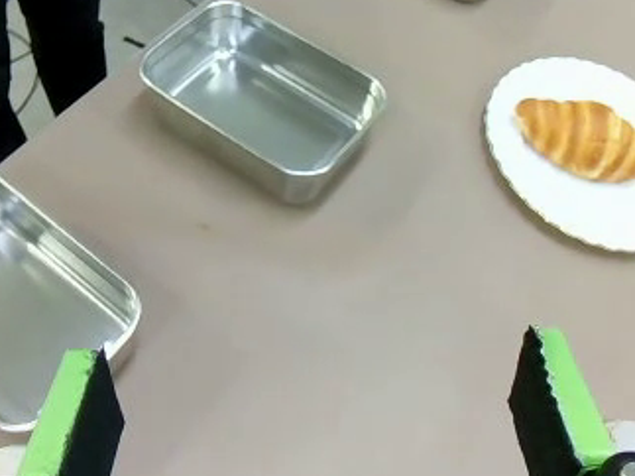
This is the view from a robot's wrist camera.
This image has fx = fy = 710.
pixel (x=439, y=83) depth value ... 0.66 metres
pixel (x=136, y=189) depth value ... 0.55 metres
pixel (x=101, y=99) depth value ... 0.60 metres
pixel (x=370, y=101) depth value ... 0.58 metres
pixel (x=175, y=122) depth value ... 0.56 metres
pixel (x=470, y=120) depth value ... 0.64 metres
